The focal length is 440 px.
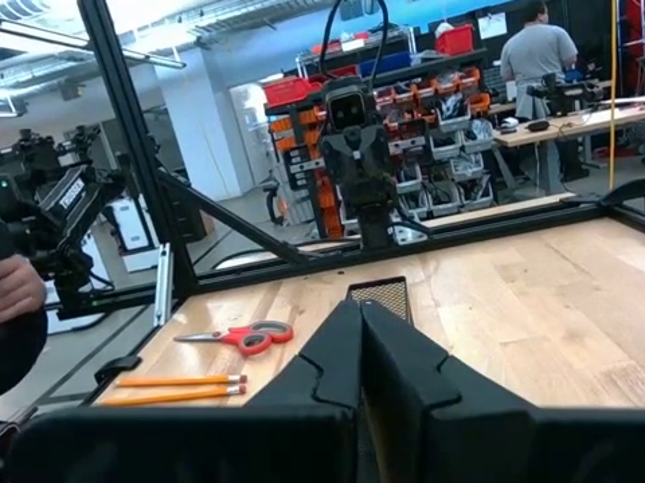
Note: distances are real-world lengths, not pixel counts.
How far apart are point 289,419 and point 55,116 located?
207.74 inches

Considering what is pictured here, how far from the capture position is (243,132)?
478.4 centimetres

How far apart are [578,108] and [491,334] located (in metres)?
2.472

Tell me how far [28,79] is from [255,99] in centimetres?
227.3

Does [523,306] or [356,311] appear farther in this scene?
[523,306]

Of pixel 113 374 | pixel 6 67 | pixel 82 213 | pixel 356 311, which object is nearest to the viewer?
pixel 356 311

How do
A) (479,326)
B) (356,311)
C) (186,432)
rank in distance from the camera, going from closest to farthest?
(186,432)
(356,311)
(479,326)

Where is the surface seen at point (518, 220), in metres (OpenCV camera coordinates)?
(0.322, -0.034, 0.718)

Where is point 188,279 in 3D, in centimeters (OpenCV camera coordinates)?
(-24.5, 7.0, 78.6)

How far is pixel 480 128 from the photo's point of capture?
6.897 feet

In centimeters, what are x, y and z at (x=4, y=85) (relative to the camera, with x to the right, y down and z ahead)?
(-317.8, -156.4, 422.6)

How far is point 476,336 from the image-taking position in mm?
454

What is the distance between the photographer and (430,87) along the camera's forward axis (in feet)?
7.055

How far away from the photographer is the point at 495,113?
2.260 metres

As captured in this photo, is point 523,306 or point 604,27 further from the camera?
point 604,27

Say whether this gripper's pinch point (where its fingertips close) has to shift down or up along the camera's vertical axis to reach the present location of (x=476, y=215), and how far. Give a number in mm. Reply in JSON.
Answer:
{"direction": "up", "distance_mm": 67}

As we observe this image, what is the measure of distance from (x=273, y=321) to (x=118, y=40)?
523 mm

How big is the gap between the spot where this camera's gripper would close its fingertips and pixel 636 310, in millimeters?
446

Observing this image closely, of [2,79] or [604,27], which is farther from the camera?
[2,79]

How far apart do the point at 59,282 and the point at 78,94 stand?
435.8cm

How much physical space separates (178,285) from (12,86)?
477.9 centimetres

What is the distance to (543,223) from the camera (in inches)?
27.62

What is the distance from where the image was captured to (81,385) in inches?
97.00

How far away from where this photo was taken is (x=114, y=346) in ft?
9.436

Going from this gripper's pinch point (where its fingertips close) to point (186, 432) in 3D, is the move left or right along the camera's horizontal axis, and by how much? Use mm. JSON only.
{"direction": "left", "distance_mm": 19}

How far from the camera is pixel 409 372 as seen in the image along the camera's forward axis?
67mm

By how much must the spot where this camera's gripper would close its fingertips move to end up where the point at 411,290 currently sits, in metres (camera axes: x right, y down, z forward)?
(0.114, 0.048, 0.486)
